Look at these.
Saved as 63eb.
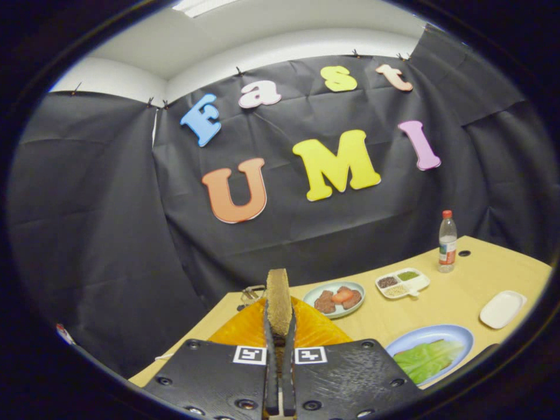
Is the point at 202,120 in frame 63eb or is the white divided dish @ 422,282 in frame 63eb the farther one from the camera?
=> point at 202,120 in frame 63eb
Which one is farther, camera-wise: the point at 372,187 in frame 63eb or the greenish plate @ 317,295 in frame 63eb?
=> point at 372,187 in frame 63eb
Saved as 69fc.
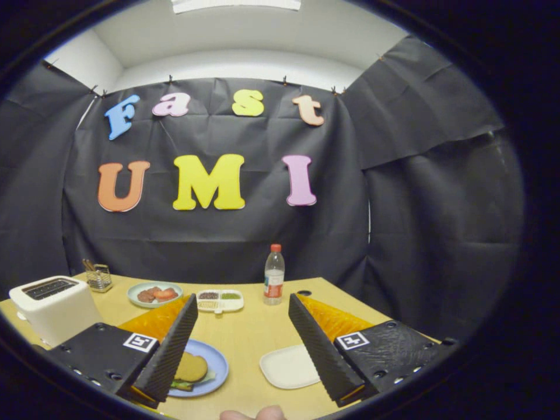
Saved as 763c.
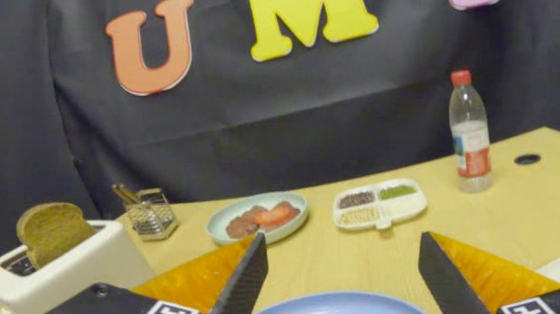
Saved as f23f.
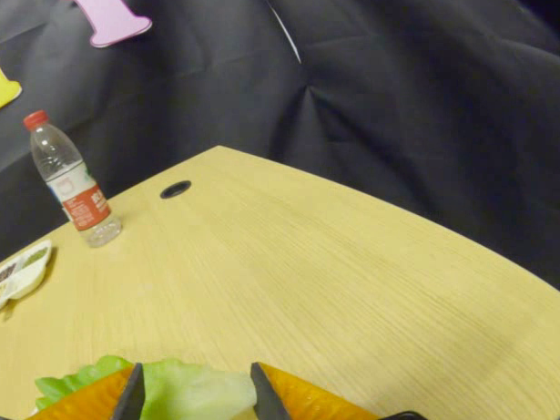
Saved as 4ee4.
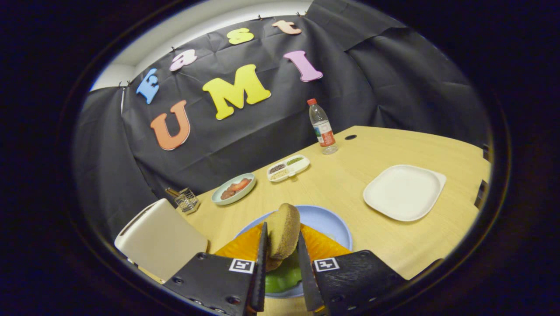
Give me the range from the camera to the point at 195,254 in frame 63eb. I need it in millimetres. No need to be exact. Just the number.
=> 887
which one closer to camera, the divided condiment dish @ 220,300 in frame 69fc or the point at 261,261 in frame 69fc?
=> divided condiment dish @ 220,300 in frame 69fc
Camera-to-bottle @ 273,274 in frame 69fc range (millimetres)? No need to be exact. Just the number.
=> 548
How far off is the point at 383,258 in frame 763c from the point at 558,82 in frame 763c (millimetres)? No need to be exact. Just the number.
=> 812
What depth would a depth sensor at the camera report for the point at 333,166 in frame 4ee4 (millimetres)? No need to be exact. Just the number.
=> 424
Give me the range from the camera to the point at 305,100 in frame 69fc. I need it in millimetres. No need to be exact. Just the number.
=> 1066
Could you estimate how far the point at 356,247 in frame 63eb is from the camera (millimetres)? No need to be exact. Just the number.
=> 790
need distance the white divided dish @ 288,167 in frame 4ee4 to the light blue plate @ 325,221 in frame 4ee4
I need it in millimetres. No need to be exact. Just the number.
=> 345
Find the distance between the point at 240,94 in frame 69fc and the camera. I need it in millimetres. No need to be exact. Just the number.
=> 946
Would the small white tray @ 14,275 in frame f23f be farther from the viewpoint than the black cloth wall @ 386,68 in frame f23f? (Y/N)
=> N
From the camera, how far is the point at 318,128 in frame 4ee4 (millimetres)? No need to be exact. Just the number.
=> 478
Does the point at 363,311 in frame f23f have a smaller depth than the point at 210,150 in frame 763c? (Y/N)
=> Y
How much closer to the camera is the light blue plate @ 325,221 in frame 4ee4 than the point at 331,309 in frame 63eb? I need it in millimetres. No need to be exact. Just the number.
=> 267
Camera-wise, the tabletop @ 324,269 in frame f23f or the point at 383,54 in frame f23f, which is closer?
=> tabletop @ 324,269 in frame f23f
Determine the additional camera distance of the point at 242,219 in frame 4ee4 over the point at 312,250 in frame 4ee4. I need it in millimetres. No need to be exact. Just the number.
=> 246
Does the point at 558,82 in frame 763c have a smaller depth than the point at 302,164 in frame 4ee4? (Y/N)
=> N
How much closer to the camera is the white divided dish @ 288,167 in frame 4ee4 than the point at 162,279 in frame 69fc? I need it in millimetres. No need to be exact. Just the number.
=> 200
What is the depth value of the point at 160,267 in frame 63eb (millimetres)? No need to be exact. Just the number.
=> 721
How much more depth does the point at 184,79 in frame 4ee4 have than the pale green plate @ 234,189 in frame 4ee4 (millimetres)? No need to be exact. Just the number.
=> 82
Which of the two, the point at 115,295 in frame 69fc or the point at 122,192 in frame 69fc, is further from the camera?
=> point at 122,192 in frame 69fc
